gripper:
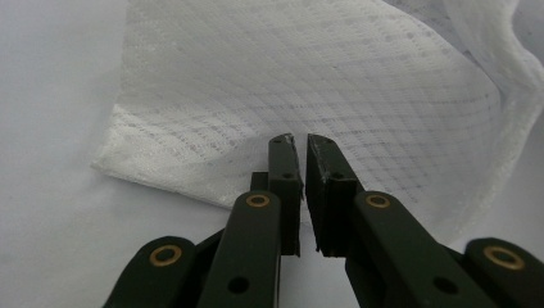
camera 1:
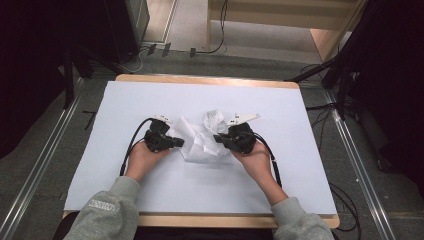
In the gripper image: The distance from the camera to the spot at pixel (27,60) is 0.116 metres.
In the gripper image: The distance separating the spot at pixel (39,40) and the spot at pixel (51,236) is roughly 0.085 metres.
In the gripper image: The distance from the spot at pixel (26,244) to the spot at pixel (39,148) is 0.036 metres.
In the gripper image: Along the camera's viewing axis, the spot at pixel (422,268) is 0.050 metres out.
